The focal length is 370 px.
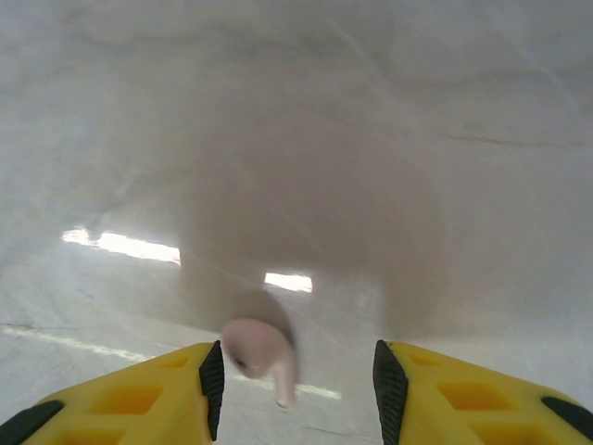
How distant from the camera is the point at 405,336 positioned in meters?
0.099

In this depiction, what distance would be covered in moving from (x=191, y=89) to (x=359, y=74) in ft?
0.113

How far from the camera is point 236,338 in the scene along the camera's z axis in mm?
101

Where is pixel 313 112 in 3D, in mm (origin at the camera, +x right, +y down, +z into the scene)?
(4, -23, 76)

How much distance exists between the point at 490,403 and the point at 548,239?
0.141 feet

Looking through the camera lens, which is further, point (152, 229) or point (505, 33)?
point (152, 229)

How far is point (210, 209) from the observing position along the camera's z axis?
0.283ft

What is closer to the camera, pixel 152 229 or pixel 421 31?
pixel 421 31

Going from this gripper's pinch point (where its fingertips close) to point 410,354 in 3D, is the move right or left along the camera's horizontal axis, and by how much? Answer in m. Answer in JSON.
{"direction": "right", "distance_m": 0.024}

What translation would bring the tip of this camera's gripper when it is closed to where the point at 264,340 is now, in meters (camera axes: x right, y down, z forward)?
(-0.009, -0.003, 0.007)

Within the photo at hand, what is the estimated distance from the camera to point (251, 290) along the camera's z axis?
3.75 inches

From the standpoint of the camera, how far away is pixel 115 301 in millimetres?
99

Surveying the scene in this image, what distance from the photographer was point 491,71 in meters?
0.071

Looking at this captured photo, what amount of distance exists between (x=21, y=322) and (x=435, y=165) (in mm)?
119

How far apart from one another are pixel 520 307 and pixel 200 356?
0.266ft

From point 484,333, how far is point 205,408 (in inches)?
2.91

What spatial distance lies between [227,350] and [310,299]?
0.097 ft

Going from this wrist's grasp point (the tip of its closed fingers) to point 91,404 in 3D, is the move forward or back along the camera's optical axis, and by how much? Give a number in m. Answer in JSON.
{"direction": "back", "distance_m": 0.030}

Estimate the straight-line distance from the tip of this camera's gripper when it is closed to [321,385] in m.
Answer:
0.022

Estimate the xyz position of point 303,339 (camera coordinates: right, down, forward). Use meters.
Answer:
(0.003, 0.032, 0.101)

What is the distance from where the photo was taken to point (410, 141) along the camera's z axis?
0.077 m

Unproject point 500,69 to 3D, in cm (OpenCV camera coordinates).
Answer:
(4.1, -3.0, 7.1)

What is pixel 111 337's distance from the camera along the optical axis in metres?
0.104

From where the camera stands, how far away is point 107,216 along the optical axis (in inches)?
3.47
